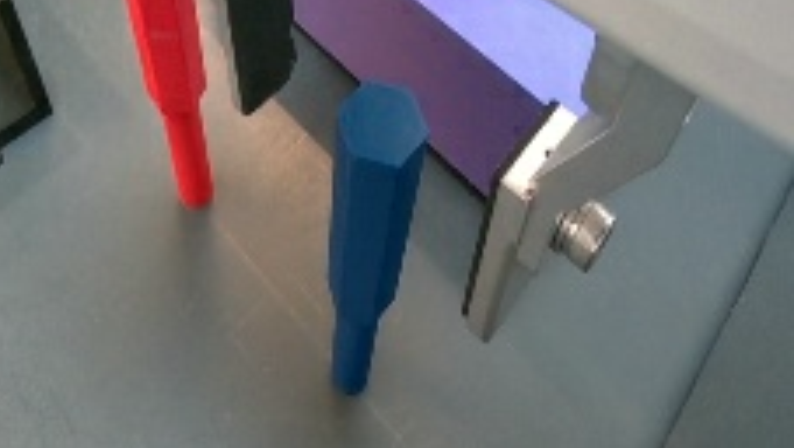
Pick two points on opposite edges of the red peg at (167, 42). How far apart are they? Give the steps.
True size: about 2.0 cm
Edge pixels: (140, 49), (198, 36)
Size in the image = sqrt((198 - 140)^2 + (49 - 36)^2) = 59 px
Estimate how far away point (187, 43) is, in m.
0.188
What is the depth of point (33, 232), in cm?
23.3
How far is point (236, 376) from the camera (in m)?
0.212
